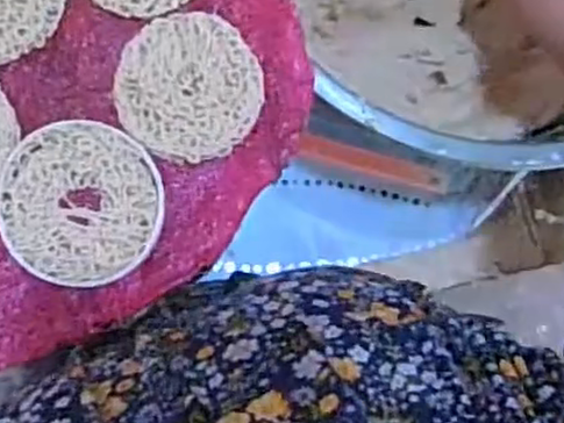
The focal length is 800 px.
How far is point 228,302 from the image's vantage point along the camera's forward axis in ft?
1.280

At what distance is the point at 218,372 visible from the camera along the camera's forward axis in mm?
343

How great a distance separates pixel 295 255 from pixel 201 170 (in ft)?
0.789

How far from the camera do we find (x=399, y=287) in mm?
384

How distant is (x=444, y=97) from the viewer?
591 mm

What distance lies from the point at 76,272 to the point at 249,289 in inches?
3.81

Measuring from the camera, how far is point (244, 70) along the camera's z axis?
17.34 inches

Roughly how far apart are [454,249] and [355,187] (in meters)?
0.096

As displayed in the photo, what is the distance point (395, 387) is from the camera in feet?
0.998

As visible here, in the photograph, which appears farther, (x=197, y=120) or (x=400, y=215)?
(x=400, y=215)

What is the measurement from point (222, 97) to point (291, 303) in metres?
0.131

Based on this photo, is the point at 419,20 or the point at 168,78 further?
the point at 419,20

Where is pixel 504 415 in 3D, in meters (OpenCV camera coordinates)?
(0.076, 0.070, 0.275)

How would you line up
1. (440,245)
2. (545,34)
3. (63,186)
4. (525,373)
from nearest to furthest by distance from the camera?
(525,373)
(63,186)
(545,34)
(440,245)

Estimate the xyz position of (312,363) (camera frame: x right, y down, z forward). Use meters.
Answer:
(0.012, 0.062, 0.327)

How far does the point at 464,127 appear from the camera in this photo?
0.579m

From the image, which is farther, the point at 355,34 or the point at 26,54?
the point at 355,34

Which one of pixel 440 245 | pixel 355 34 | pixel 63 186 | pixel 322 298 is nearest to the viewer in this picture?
pixel 322 298

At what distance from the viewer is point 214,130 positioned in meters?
0.436

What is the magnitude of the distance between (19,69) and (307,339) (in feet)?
0.732

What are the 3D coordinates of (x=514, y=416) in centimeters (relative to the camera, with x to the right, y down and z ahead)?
(7.9, 7.0, 27.4)

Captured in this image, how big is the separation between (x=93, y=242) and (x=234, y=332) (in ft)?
0.354

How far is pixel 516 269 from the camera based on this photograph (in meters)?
0.669
